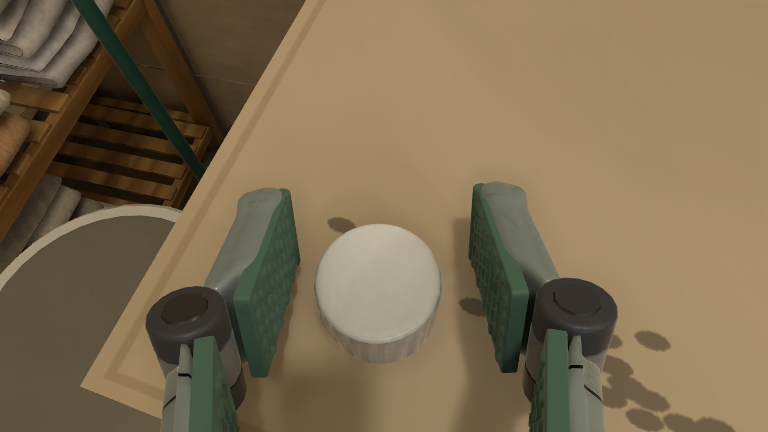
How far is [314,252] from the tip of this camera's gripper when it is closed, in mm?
36

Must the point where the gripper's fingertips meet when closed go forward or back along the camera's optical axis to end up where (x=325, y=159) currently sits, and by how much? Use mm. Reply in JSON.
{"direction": "forward", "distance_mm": 44}

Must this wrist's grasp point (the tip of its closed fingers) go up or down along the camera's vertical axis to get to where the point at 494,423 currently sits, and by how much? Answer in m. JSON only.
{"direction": "down", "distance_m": 0.046}

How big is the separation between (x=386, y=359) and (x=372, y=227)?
3.6 centimetres

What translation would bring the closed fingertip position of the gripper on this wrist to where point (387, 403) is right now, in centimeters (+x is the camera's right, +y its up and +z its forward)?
(0.1, -4.2, 0.7)

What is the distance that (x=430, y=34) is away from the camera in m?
0.205

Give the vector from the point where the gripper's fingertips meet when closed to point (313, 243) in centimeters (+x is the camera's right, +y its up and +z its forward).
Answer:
(-2.2, 0.0, 3.0)

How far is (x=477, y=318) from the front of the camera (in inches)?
6.04

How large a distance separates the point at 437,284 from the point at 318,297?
3.0 centimetres

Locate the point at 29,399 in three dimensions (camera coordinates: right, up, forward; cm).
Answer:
(-30.6, -15.9, 45.7)

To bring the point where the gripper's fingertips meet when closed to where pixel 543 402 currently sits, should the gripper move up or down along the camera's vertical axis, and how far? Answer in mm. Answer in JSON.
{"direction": "down", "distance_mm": 21}

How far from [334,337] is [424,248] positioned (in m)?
0.036

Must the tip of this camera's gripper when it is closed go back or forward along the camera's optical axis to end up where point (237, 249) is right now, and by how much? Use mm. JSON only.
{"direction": "back", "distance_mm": 19}

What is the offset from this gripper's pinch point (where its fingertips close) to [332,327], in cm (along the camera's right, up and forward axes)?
(-1.2, -1.8, -0.6)

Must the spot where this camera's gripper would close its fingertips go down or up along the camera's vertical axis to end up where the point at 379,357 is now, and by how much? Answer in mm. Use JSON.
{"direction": "down", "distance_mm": 29}

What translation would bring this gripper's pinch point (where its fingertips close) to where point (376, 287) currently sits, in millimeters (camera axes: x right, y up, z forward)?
(-2, -9, -3)

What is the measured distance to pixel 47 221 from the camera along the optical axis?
0.670 metres

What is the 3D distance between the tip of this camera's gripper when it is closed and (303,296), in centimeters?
3.6

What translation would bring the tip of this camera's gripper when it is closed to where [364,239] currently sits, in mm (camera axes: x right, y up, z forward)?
(-5, 3, 3)

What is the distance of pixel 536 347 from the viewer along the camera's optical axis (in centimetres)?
10.3
